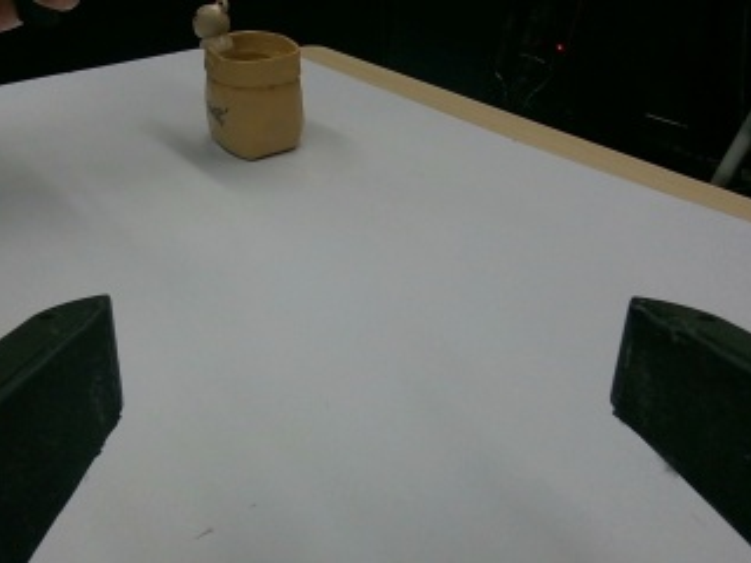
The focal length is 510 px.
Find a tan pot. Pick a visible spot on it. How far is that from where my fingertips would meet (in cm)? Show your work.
Where the fingertips would meet: pixel (360, 310), depth ≈ 11.2 cm
Tan pot: pixel (254, 73), depth ≈ 35.9 cm
Forward = object depth − fingertip depth = 35.9 − 11.2 = 24.7 cm
Right of the fingertips ≈ -5.5 cm
Down from the fingertips ≈ -15.3 cm
Distance = √(forward² + right² + down²) = √(24.7² + (-5.5)² + (-15.3)²) = 29.6 cm
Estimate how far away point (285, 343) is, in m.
0.25
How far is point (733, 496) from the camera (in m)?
0.07
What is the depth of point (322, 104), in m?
0.49
